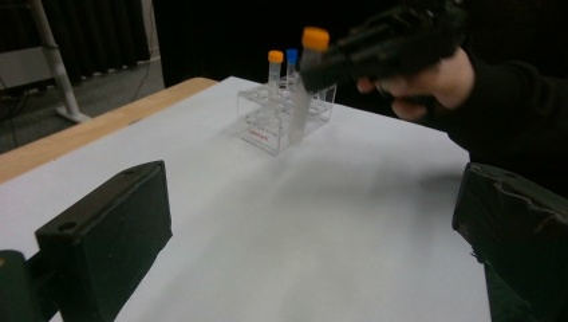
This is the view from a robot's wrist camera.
Q: How far is the point at <220, 99> from me, looking through this camera?
A: 56.2 cm
Q: what depth is the point at <237, 167> at
A: 39.1 cm
Q: camera distance: the point at <186, 63> less than the point at <379, 196>? Write 1 for yes and 0 for no.
A: 0
Q: Determine the distance from the point at <379, 196> to the point at <101, 28>.
A: 243.9 cm
